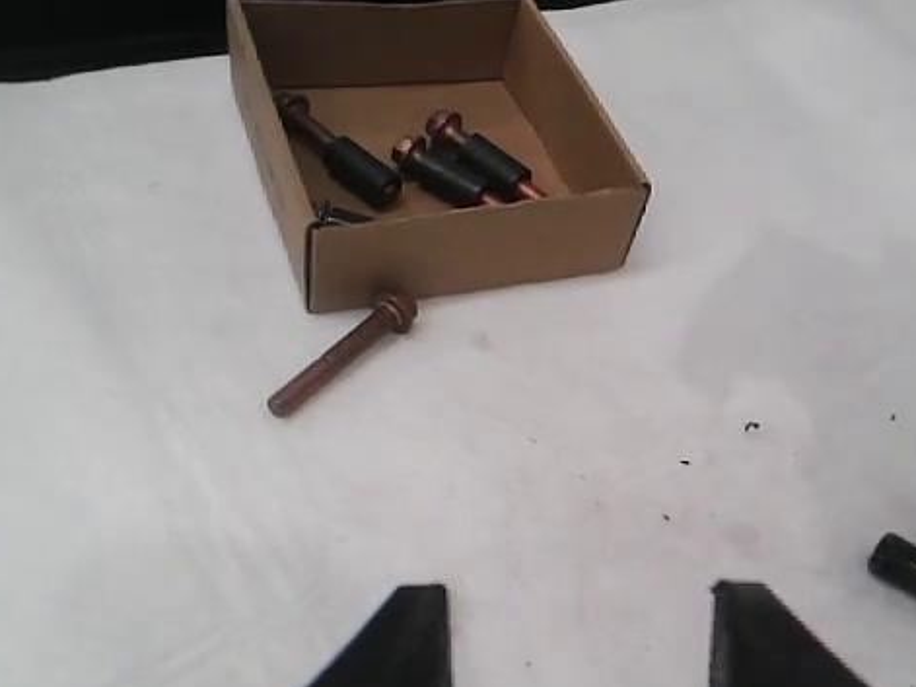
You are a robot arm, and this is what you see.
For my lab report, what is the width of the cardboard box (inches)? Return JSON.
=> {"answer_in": 6.0}
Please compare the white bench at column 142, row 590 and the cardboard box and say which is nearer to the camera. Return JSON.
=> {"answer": "white bench"}
